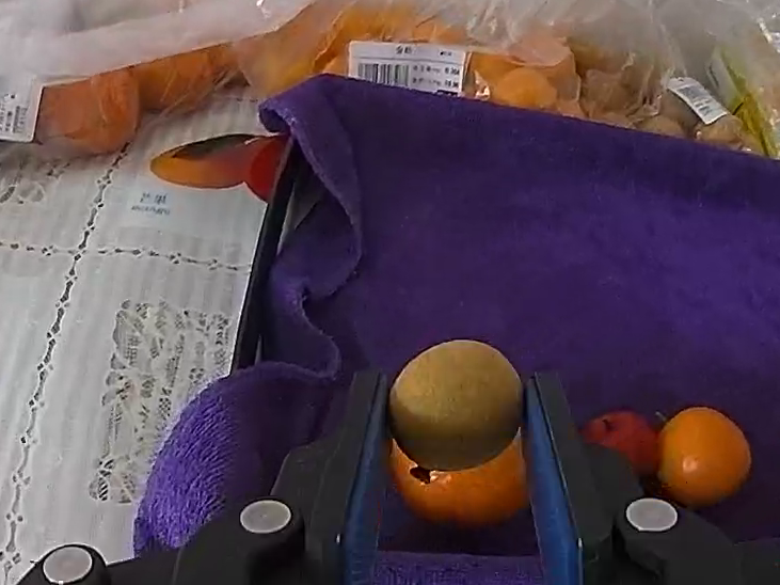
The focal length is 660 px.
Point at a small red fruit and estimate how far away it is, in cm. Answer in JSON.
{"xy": [622, 429], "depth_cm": 19.3}
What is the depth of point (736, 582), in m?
0.063
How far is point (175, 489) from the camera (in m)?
0.142
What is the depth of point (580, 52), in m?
0.304
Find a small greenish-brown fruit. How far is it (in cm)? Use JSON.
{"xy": [456, 400], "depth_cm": 10.8}
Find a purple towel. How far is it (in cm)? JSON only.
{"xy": [652, 271], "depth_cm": 28.2}
